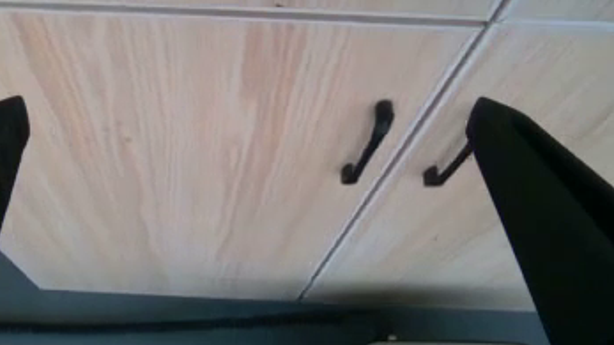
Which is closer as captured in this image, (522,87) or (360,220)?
(522,87)

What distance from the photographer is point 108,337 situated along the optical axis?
0.938 m

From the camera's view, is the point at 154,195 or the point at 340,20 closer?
the point at 340,20

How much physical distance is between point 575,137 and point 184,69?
314mm

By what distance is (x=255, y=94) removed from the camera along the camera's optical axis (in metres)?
0.412

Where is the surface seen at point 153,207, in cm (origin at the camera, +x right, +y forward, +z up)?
(-15.9, 59.2, -3.6)

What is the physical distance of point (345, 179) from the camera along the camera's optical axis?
0.523 meters

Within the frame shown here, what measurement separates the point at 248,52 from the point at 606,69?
23.4 centimetres

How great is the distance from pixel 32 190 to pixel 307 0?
14.37 inches

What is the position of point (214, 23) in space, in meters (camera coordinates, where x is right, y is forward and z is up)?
(-0.054, 0.338, 0.089)

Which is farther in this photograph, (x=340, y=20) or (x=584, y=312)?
(x=340, y=20)

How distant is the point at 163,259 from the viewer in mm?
752

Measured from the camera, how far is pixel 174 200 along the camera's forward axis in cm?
57.9

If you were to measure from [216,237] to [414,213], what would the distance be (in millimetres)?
224

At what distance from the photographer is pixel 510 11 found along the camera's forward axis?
0.348 m

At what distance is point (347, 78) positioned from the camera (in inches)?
15.74

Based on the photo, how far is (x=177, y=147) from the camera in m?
0.477

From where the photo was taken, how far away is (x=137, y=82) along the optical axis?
0.389 m

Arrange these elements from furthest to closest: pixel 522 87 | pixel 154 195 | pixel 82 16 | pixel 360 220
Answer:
1. pixel 360 220
2. pixel 154 195
3. pixel 522 87
4. pixel 82 16

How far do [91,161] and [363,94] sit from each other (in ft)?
0.803

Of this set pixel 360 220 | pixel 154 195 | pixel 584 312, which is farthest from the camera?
pixel 360 220

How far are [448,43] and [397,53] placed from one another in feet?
0.100

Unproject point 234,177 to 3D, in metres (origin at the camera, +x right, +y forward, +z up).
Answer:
(-0.067, 0.535, -0.004)
